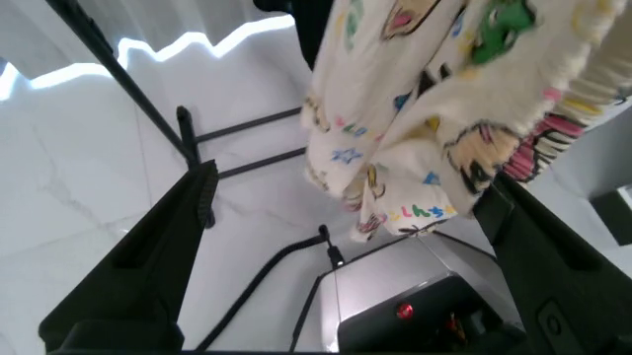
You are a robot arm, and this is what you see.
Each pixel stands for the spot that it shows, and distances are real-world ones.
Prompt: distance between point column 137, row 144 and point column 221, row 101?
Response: About 0.289 m apart.

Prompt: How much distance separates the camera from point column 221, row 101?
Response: Close to 1.044 m.

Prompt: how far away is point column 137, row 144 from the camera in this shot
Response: It's roughly 0.977 m from the lens.

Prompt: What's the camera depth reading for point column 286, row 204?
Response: It's 0.932 m away.

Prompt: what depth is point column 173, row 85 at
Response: Looks like 1.054 m.

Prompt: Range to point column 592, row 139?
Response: Approximately 1.032 m.

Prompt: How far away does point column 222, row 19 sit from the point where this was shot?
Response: Point column 222, row 19 sits about 1.061 m away.

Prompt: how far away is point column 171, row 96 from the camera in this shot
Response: Close to 1.041 m.

